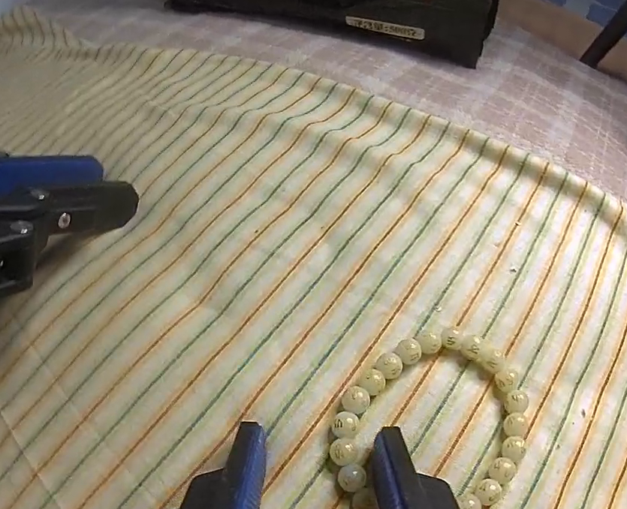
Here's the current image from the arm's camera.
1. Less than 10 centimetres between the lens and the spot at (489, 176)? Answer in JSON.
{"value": false}
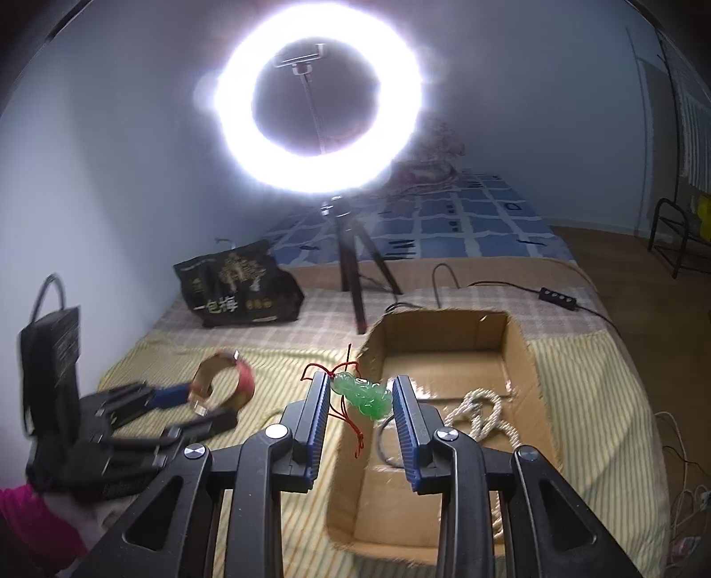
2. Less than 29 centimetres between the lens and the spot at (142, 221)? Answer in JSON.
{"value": false}
